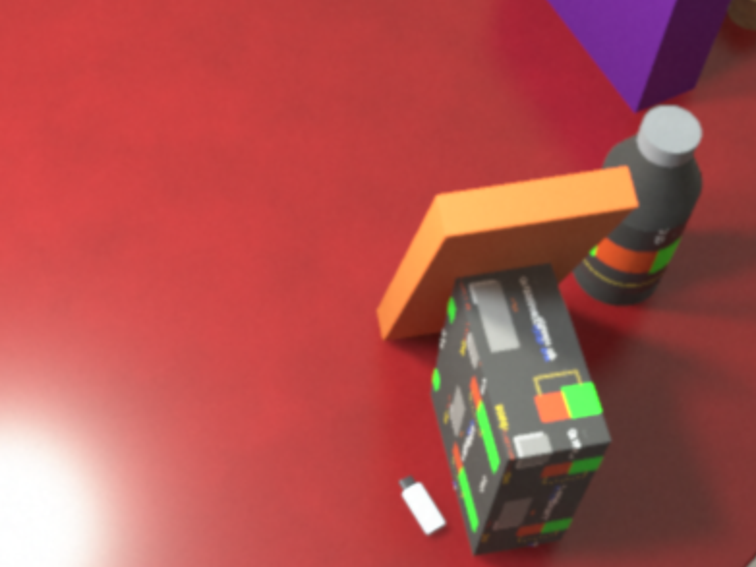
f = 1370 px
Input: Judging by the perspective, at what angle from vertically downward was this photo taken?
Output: About 30°.
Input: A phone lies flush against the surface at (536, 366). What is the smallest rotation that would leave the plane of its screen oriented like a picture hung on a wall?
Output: About 90°.
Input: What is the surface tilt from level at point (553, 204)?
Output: About 16°.
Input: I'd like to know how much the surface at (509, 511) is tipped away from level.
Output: About 90°.
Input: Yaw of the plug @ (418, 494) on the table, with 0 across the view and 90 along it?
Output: About 59°.
